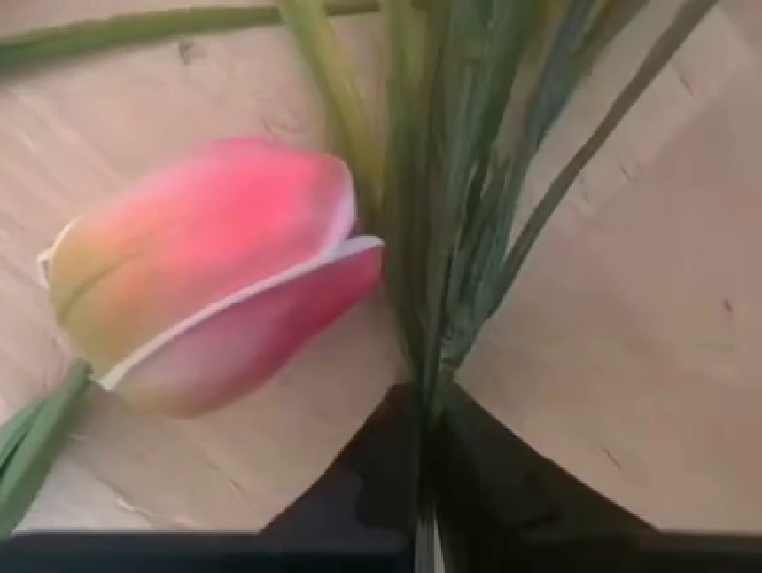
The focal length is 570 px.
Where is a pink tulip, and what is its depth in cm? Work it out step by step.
Position in the image: (202, 274)
Endpoints: (80, 352), (353, 196)
Size in pixels = √((353 − 80)² + (352 − 196)²) = 314 px
True size ≈ 3.8 cm
Distance = focal length × true size ÷ size in pixels = 570 × 3.8 ÷ 314 = 6.9 cm
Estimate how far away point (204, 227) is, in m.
0.07
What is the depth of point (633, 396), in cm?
10.8
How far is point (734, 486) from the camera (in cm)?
11.3
